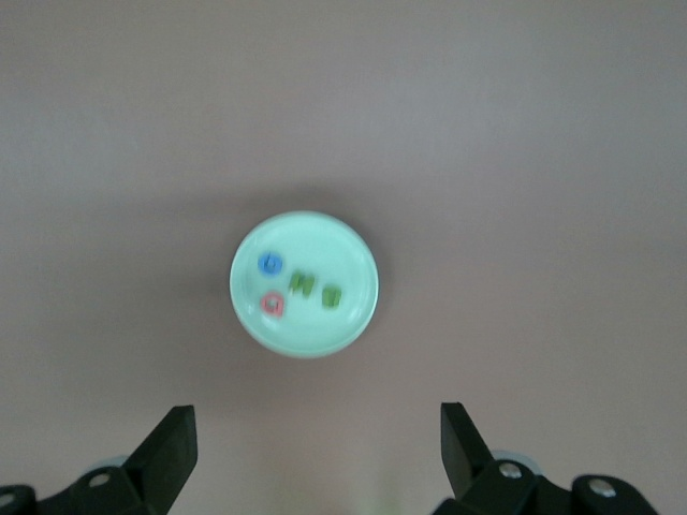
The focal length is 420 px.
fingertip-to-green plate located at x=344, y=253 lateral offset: right 12 mm
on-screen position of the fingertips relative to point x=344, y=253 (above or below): below
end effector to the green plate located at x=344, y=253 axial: 407 mm
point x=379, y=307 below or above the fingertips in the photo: above
